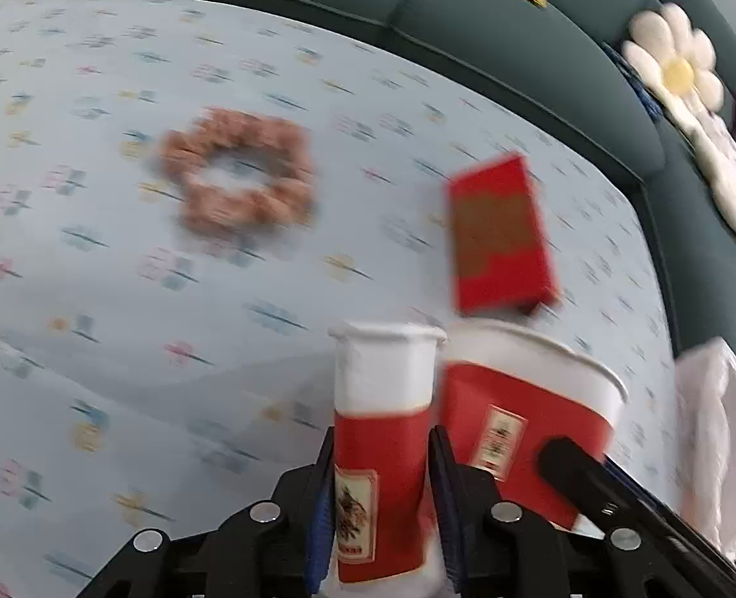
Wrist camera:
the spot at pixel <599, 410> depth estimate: 0.14 metres.
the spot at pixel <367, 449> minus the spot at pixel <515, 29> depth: -0.48 metres.
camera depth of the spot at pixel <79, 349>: 0.13 metres.
